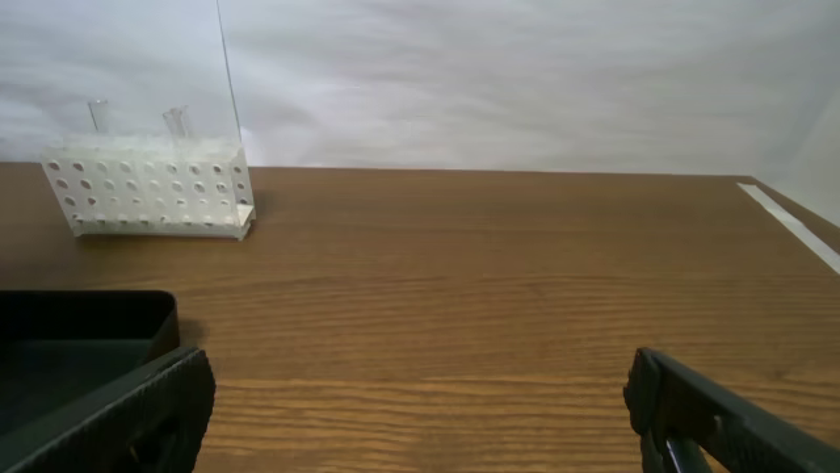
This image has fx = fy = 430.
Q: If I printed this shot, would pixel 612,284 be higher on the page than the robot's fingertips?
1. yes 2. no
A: 1
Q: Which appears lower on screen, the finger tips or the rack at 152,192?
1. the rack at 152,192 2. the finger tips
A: 2
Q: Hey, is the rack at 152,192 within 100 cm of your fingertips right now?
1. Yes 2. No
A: 1
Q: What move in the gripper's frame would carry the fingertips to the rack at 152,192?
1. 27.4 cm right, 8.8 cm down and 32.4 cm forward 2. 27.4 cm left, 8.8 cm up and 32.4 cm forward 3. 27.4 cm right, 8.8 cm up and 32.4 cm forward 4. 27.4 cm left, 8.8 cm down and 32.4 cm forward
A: 4
